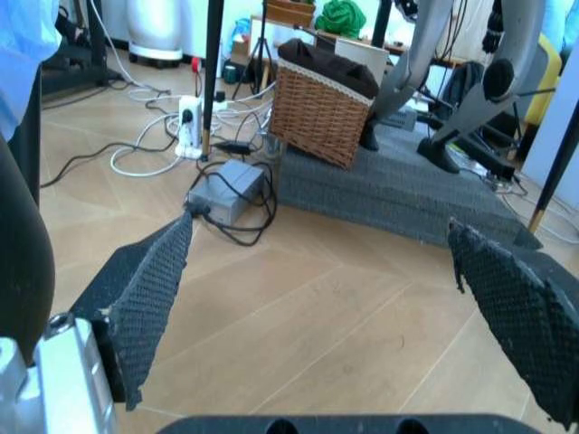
<question>How far off is the point at (450,184) from whoever took this picture? Write numbers in words.</question>
<answer>One hundred one centimetres.</answer>
<question>How far off is the point at (248,200) from whoever took this picture? Write numbers in words.</question>
<answer>Eighty-six centimetres.</answer>
<question>How far off is the point at (519,307) from whoever took this picture? Write numbers in words.</question>
<answer>Eight centimetres.</answer>
<question>How far off is the point at (297,248) from whoever took this picture? Write numbers in words.</question>
<answer>Seventy-nine centimetres.</answer>
<question>How far off is the point at (558,40) from whoever took this picture? Write numbers in words.</question>
<answer>One hundred ninety centimetres.</answer>
<question>How far off is the point at (425,176) from whoever took this picture? Write numbers in words.</question>
<answer>One hundred four centimetres.</answer>
<question>Give me the range from the camera to the point at (169,365). Write numbers in words.</question>
<answer>Forty-nine centimetres.</answer>
